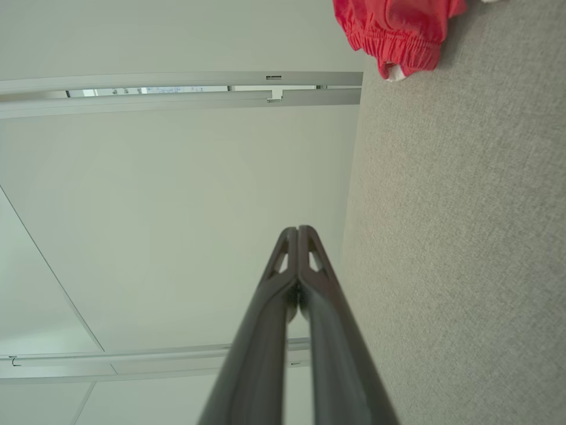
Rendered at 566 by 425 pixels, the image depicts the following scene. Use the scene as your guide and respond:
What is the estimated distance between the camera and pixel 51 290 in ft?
3.383

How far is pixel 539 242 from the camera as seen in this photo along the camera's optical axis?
0.137 metres

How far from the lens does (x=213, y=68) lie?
0.671m

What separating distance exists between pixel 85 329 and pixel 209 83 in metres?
1.101

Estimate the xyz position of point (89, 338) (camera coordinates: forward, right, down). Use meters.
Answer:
(1.187, -0.800, 0.520)

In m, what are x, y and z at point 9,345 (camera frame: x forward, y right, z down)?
(1.197, -1.167, 0.567)

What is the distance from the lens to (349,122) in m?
0.748

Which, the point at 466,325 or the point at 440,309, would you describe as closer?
the point at 466,325

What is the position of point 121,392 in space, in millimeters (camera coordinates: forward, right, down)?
(1191, -673, 750)

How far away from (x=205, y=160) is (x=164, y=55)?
0.264 meters

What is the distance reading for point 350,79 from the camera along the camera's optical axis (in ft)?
2.271

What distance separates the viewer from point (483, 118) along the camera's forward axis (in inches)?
6.53

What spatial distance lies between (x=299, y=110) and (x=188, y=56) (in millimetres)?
284

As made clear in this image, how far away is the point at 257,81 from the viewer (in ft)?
2.260

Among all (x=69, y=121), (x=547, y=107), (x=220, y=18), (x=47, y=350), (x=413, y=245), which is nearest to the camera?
(x=547, y=107)

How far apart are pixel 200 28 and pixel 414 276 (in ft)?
2.166

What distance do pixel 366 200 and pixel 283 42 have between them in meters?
0.468

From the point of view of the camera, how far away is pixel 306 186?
0.845 metres

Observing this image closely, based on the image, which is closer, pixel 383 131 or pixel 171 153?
pixel 383 131

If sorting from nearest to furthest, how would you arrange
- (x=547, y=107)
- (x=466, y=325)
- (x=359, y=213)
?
(x=547, y=107), (x=466, y=325), (x=359, y=213)

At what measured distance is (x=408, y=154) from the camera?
0.254m

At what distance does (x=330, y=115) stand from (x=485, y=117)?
1.981 ft

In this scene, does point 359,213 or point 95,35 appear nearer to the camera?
point 359,213
